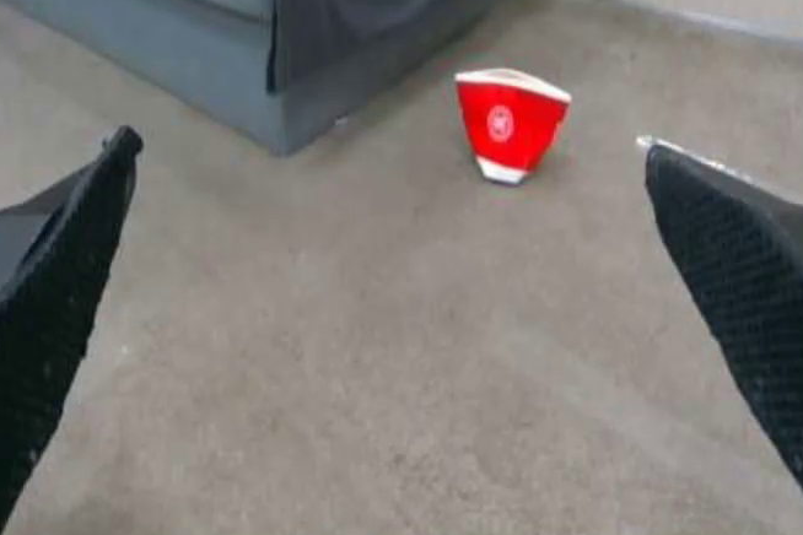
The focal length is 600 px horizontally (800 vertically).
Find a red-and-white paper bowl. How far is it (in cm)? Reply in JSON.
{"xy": [513, 111], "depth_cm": 80.1}
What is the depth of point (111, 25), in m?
1.142
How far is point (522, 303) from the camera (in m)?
0.671
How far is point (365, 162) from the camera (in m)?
0.890
